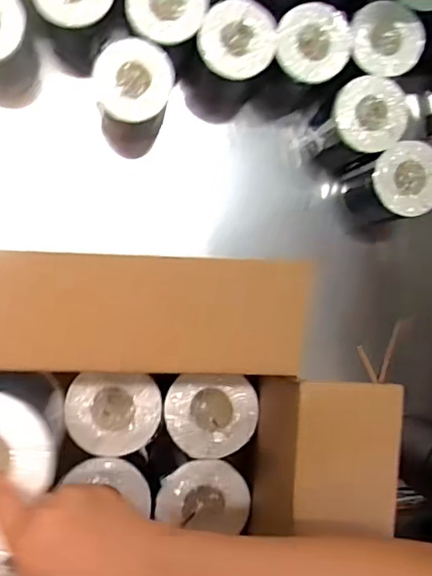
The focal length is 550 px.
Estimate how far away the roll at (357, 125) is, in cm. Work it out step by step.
Opposite edges: (308, 152), (404, 92)
Actual size ≈ 15.4 cm
Size in pixels = √((404 - 308)² + (152 - 92)²) = 113 px
Distance from the camera = focal length · actual size / size in pixels = 550 · 15.4 / 113 = 75.0 cm
